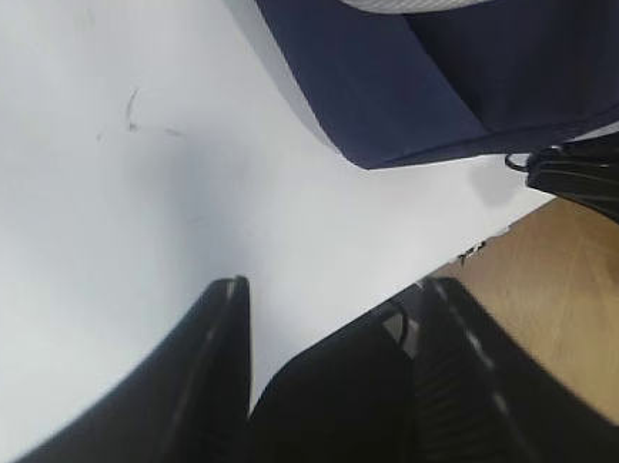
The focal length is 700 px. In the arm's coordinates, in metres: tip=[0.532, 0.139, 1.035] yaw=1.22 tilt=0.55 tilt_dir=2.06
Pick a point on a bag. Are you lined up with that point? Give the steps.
Bag: pixel (495, 10)
Going straight down, the gripper lands at: (142, 219)
Error right in the picture: about 0.099 m
Error up in the picture: about 0.083 m
Picture right, in the arm's axes = (cos(yaw), sin(yaw)) = (cos(1.22), sin(1.22)) = (0.344, 0.939)
Picture up, in the arm's axes = (-sin(yaw), cos(yaw)) = (-0.939, 0.344)
Move = error right * picture right + error up * picture up = 0.099 * (0.344, 0.939) + 0.083 * (-0.939, 0.344) = (-0.044, 0.122) m
Target = tip + move = (0.532, 0.139) + (-0.044, 0.122) = (0.488, 0.261) m
Distance to move = sqrt((-0.044)^2 + 0.122^2) = 0.130 m
Lined up (within 0.02 m)? 0.130 >= 0.02, so no
